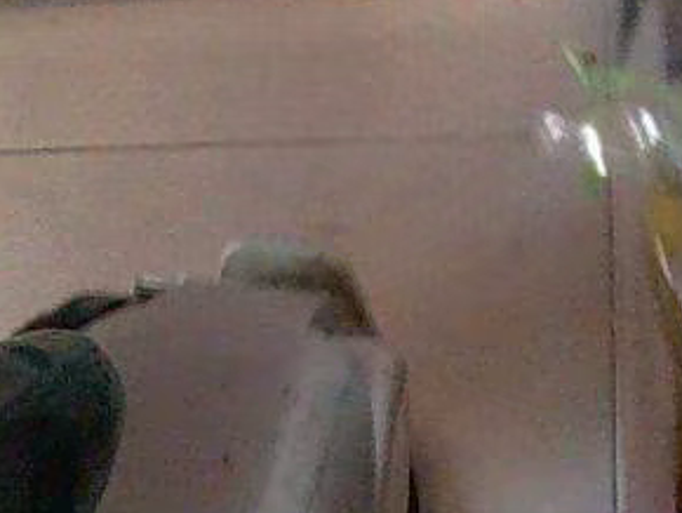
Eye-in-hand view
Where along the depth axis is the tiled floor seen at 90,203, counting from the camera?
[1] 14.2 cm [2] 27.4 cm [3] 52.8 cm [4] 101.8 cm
3
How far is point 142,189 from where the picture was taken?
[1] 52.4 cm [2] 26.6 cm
1
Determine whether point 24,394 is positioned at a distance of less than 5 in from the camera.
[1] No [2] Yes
2
